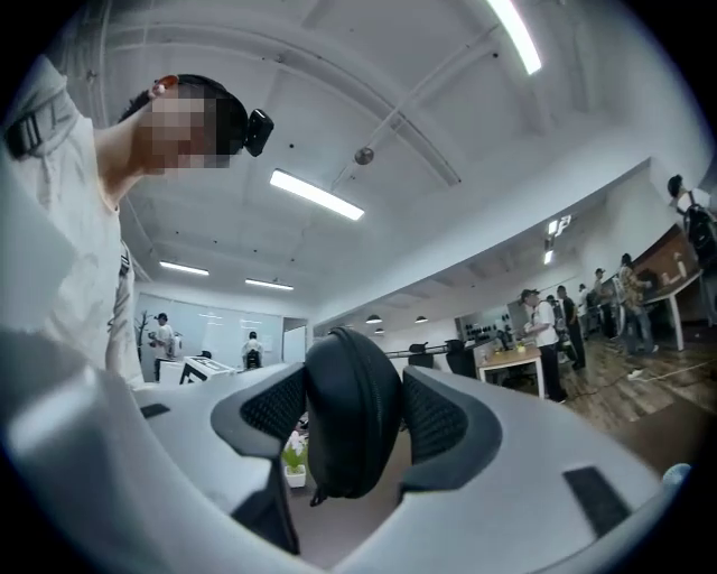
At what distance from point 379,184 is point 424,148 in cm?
93.0

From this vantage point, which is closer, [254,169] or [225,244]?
[254,169]

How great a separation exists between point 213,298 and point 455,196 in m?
6.14

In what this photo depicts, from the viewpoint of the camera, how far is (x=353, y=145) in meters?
1.96

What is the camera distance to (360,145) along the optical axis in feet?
6.42

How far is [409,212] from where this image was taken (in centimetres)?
302.6

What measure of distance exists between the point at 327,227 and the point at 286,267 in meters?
2.19

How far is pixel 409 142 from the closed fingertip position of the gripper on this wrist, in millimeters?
2592

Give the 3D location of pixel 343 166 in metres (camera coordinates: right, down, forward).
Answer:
(-0.185, -1.758, 2.274)

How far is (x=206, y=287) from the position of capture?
393.4 centimetres

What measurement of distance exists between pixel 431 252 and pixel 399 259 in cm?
67.7

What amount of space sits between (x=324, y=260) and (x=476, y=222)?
378.0cm

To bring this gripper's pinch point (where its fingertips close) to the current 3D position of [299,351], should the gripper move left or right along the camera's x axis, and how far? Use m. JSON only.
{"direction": "left", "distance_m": 1.119}

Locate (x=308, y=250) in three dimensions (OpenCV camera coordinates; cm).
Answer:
(-121.7, -81.7, 425.2)

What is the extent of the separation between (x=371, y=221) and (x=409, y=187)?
1.06 m

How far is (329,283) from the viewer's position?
17.074 ft

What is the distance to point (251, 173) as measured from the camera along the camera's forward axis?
2179 millimetres

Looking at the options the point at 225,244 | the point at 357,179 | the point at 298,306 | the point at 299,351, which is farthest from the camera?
the point at 298,306

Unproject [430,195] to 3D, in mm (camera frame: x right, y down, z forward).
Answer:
(1338, -1539, 2670)

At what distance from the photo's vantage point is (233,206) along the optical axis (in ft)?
8.88

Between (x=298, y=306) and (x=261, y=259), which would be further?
(x=298, y=306)

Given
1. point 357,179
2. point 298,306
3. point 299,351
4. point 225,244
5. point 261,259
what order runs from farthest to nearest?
1. point 298,306
2. point 261,259
3. point 225,244
4. point 299,351
5. point 357,179

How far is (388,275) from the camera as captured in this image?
3.26 m

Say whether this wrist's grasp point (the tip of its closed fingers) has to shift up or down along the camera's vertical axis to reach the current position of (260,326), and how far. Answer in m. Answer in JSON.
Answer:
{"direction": "down", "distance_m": 1.268}

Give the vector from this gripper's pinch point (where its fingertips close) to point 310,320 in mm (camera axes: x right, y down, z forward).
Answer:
(-1498, 1228, 5399)

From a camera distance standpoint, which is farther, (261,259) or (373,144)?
(261,259)

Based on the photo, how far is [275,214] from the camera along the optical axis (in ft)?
10.06
